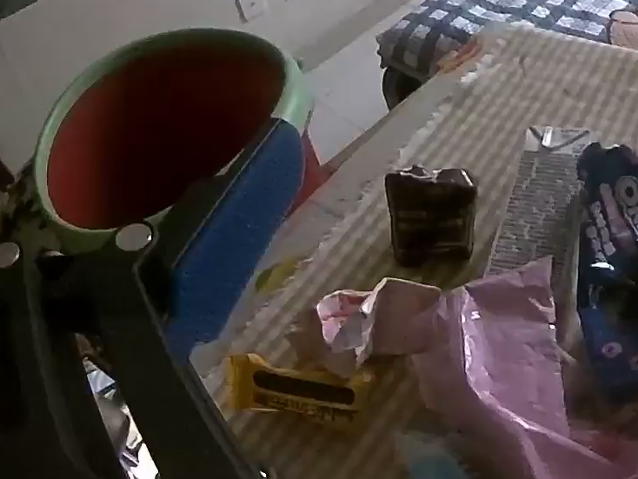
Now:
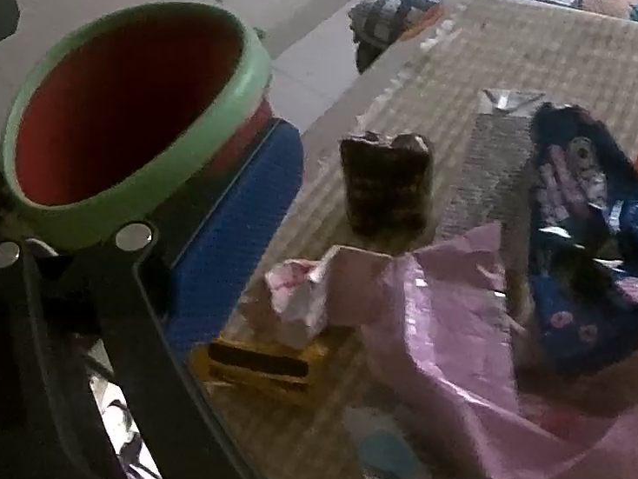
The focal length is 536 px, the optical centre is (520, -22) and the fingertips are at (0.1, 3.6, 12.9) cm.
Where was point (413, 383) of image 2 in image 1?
[468, 411]
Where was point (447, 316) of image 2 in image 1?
[500, 347]
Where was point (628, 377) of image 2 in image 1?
out of view
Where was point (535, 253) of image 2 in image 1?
[584, 287]
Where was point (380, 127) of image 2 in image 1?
[422, 160]
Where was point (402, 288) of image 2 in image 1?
[459, 321]
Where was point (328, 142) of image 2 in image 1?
[370, 173]
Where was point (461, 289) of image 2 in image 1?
[515, 321]
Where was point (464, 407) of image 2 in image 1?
[520, 433]
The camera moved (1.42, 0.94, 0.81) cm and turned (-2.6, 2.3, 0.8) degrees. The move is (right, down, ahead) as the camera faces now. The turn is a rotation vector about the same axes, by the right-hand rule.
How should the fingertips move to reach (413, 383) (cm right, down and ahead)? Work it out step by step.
Same point in image 1: (468, 411)
Lens distortion: too large to triangulate
Depth by eye: about 13.4 cm
Right of the camera: about -3.5 cm
Down from the camera: about 13.1 cm
Offset = (right, down, depth) - fingertips = (-3.5, 13.1, 13.4) - (0.1, 3.6, 12.9) = (-3.6, 9.5, 0.5) cm
Between the fingers? no
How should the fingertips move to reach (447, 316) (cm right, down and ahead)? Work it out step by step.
Same point in image 1: (500, 347)
Lens distortion: too large to triangulate
Depth by eye: about 16.3 cm
Right of the camera: about -2.6 cm
Down from the camera: about 12.1 cm
Offset = (right, down, depth) - fingertips = (-2.6, 12.1, 16.3) - (0.1, 3.6, 12.9) = (-2.7, 8.5, 3.4) cm
Between the fingers? no
